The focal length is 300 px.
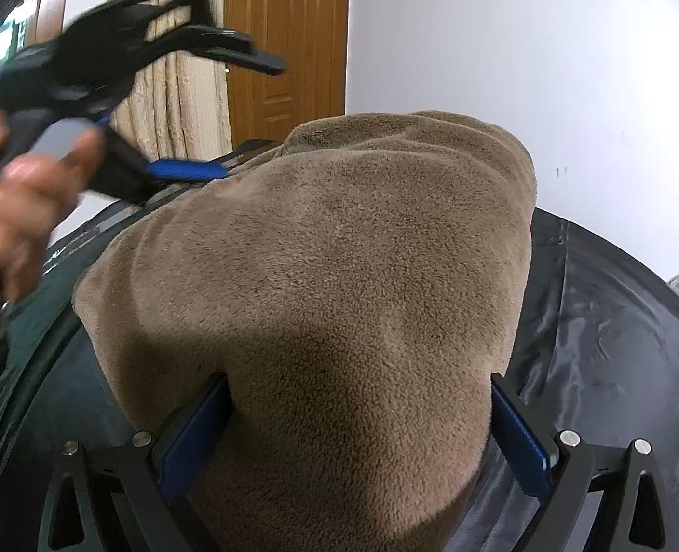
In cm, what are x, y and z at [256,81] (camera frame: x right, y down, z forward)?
(-37.7, -86.1, 107.4)

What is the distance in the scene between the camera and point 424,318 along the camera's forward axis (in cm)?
8.3

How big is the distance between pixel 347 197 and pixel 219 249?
5.0 centimetres

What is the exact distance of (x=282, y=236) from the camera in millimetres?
100

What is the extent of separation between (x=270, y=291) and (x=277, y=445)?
47 millimetres

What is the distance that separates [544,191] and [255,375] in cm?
159.8

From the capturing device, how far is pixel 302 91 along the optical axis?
1.316 metres

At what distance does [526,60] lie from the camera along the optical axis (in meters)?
0.896

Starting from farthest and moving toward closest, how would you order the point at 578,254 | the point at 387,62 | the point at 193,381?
the point at 387,62 > the point at 578,254 > the point at 193,381

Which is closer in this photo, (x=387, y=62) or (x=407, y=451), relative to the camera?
(x=407, y=451)

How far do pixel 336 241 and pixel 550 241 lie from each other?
33.8 cm

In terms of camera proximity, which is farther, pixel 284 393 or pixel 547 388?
pixel 547 388

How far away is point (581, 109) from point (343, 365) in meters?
1.568

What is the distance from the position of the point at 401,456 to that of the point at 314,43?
66.91 inches

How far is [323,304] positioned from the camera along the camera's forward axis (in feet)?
0.280

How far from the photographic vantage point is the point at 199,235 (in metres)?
0.107

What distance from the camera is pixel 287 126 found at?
1353 millimetres

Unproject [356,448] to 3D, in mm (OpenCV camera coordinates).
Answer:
(4, 46, 69)

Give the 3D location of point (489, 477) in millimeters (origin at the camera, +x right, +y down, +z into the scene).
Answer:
(81, 110, 119)

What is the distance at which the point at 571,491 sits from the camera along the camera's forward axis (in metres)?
0.036

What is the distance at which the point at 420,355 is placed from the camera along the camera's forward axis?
0.079 metres

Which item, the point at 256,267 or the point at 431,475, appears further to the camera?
the point at 256,267

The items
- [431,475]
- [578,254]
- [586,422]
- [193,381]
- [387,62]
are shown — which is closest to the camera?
[431,475]
